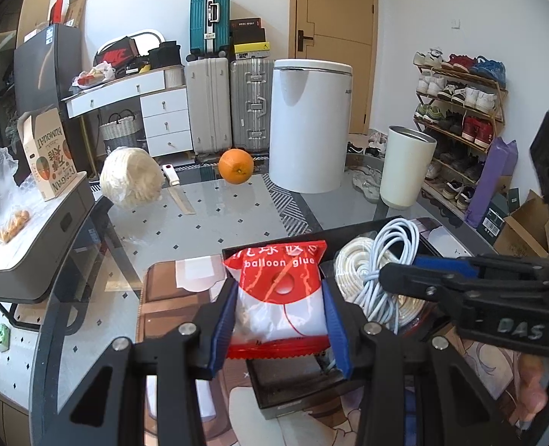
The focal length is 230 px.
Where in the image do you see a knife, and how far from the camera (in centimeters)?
(178, 191), 40.4 centimeters

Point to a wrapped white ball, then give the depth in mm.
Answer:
[130,178], 322 mm

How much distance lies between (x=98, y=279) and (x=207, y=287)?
0.158 metres

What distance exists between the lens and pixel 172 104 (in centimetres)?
137.7

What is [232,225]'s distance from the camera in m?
0.327

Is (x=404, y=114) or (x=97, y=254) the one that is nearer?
(x=97, y=254)

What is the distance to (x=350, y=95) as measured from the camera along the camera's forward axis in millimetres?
329

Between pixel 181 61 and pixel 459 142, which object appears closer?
pixel 459 142

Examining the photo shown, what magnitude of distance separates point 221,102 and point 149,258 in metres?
1.483

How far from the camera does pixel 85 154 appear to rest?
1.428 meters

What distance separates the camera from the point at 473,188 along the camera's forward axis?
1.071 m

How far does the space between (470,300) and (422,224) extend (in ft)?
0.996

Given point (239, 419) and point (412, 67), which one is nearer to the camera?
point (239, 419)

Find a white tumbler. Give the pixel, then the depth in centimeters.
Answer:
(406, 169), 31.6 centimeters

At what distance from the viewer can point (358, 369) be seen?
0.063m

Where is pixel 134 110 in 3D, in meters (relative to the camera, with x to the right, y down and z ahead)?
(-1.093, -0.868, 1.419)

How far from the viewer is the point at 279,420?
0.129 meters

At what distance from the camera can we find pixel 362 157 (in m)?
0.564

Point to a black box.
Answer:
[301,393]

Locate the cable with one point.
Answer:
(375, 271)

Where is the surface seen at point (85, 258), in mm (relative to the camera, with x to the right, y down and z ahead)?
(-283, 53, 261)

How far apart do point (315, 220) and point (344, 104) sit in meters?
0.195
